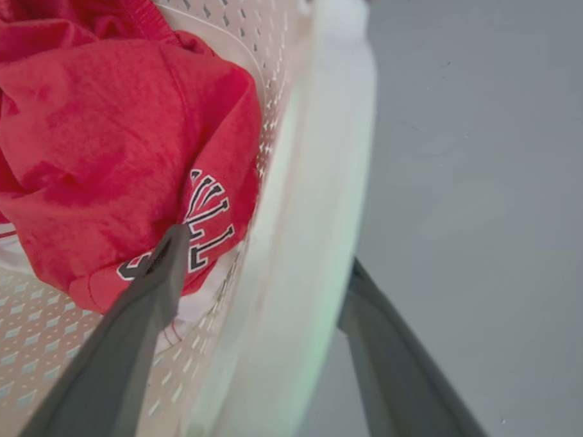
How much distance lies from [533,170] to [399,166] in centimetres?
8.2

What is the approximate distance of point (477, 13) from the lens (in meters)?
0.198

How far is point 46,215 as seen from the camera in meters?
0.149

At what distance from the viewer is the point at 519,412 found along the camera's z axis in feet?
0.786

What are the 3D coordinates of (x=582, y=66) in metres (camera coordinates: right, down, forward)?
(0.174, -0.091, 0.205)

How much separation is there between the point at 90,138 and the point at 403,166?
185 mm

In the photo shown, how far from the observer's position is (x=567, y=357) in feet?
0.770

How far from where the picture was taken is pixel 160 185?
6.16 inches

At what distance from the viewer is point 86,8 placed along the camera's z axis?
158 millimetres

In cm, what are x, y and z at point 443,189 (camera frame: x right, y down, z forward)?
(9.6, -1.9, 21.8)

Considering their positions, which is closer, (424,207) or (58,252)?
(58,252)

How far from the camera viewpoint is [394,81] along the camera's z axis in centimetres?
20.5

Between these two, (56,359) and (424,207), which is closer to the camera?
(56,359)

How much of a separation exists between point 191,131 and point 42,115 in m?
0.075

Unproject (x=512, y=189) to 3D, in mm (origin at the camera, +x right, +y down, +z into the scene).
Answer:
(139, -19, 219)

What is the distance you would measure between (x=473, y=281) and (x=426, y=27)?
6.47 inches

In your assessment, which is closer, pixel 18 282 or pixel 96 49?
pixel 96 49

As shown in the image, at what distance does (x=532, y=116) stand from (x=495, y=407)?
19.8 cm

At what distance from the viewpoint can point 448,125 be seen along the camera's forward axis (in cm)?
21.1

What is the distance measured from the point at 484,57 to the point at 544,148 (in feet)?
0.222

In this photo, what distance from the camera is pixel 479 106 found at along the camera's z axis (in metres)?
0.209
